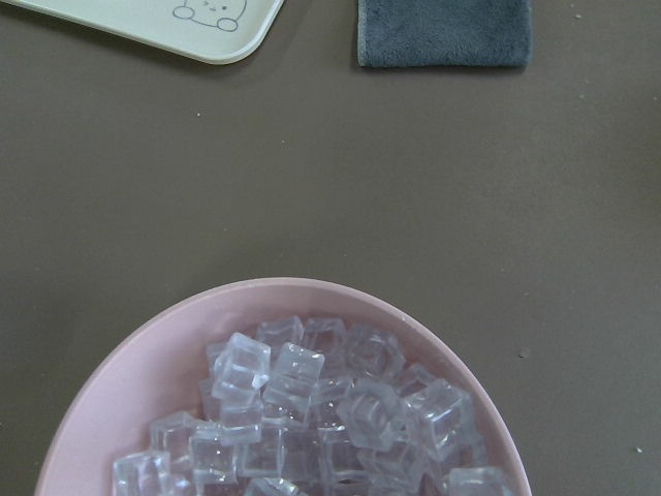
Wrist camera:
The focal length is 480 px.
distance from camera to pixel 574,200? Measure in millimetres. 308mm
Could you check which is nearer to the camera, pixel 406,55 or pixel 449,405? pixel 449,405
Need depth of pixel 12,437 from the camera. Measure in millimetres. 307mm
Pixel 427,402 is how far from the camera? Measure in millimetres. 209mm
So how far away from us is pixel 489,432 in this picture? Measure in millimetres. 194mm
